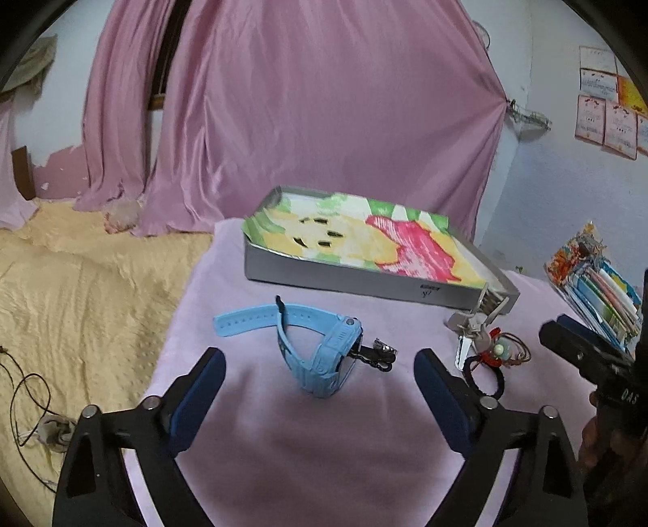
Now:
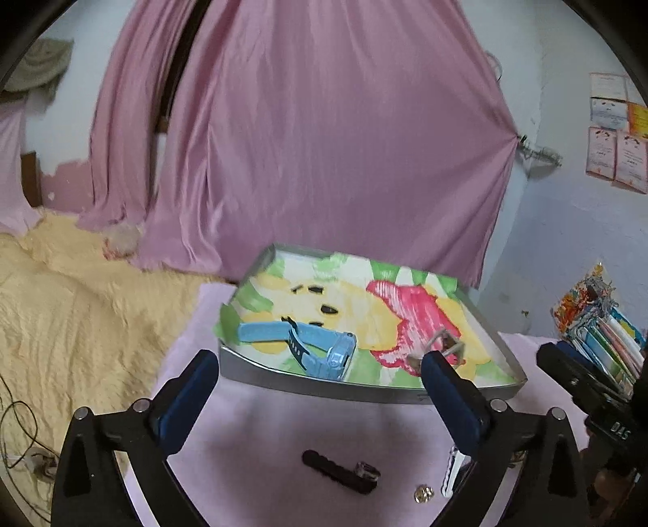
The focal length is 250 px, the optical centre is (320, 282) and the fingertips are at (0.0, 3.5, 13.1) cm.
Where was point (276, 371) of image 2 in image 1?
[299, 259]
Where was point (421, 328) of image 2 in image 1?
[418, 252]
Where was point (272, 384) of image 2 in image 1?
[294, 276]
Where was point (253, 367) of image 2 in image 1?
[279, 258]
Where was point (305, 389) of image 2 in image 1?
[326, 281]
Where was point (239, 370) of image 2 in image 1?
[266, 263]
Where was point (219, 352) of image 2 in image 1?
[247, 250]
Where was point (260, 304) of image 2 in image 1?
[274, 228]
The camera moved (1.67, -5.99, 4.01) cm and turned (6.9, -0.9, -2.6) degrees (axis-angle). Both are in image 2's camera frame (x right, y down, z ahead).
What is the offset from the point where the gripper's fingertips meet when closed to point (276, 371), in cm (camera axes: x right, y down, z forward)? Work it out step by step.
Match in image 1: (299, 259)
Lens distortion: small
Corrected for the turn = (299, 259) rotated by (-6.9, 0.9, 2.6) degrees = (303, 288)
Disparity in y = 288 − 371 = -83 px
Pixels from centre = 288 − 282 = 6 px
Depth = (focal length × move down − pixels from centre × move ahead) ÷ disparity = (250 × (-5.99) − 6 × 4.01) ÷ (-83) = (-1497.5 − 24.06) ÷ (-83) = -1521.56 ÷ (-83) = 18.3 cm
Right of the camera ≈ -3.4 cm
Down from the camera ≈ 6.9 cm
Offset = (right, down, depth) − fingertips = (-3.4, 6.9, 18.3) − (0.0, 3.5, 13.1) = (-3.4, 3.4, 5.2) cm
Would closing now pinch that exact spot? no
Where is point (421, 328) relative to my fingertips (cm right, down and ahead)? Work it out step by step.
Match in image 1: (418, 252)
Lens distortion: too large to triangulate
Estimated depth ≈ 33.3 cm
Right of the camera ≈ 14.4 cm
Down from the camera ≈ 6.5 cm
Offset = (right, down, depth) − fingertips = (14.4, 6.5, 33.3) − (0.0, 3.5, 13.1) = (14.4, 3.0, 20.2) cm
Would closing now pinch that exact spot? no
